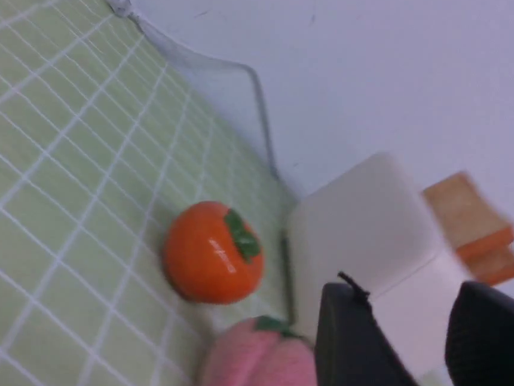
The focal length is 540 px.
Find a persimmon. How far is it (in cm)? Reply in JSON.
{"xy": [210, 251], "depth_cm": 37.5}
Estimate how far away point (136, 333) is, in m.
0.349
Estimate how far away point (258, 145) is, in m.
0.796
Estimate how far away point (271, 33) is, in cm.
72.2
